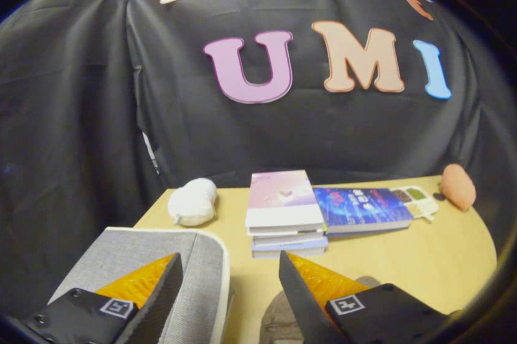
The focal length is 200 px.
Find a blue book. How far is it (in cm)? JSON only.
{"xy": [360, 211], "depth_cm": 43.4}
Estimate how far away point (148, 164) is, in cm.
83.8
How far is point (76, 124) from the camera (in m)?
0.464
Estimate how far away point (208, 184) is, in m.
0.622
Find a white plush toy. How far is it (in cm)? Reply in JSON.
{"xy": [190, 206], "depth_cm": 52.0}
